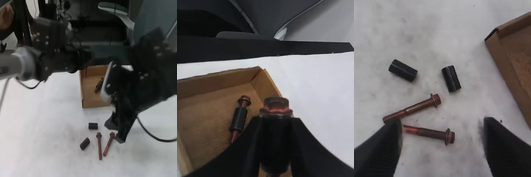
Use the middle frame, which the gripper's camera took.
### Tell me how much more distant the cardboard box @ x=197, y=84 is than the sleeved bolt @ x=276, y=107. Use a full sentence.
The distance from the camera to the cardboard box @ x=197, y=84 minus the distance to the sleeved bolt @ x=276, y=107 comes out to 14.1 cm.

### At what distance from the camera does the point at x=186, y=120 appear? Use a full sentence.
Measured from the camera, the point at x=186, y=120 is 24.2 cm away.

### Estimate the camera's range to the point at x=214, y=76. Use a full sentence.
The point at x=214, y=76 lies at roughly 25.5 cm from the camera.

